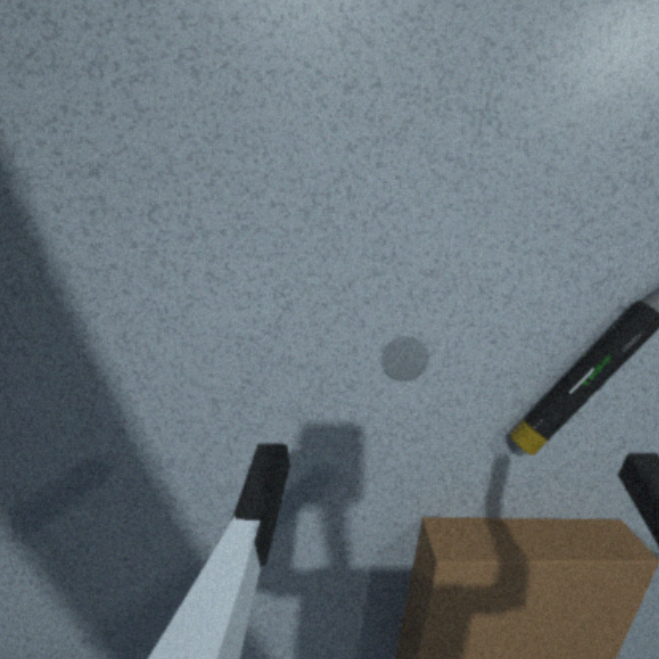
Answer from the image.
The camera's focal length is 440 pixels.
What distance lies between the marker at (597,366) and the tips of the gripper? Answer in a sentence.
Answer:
The Euclidean distance from the gripper fingertips to the marker at (597,366) is 13.7 cm.
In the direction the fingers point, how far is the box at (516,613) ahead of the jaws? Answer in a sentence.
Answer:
Along the tool axis, the box at (516,613) sits beyond the tool tip by 3.9 cm.
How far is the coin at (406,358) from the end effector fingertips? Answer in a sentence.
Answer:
The distance from the fingertips to the coin at (406,358) is 10.1 cm.
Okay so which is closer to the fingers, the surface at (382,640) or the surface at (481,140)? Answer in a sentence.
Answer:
For the surface at (382,640) versus the surface at (481,140), the item nearer the tool tip is the surface at (481,140).
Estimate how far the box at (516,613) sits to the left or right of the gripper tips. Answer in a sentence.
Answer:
The left-right offset of the box at (516,613) with respect to the end effector is 6.1 cm right.
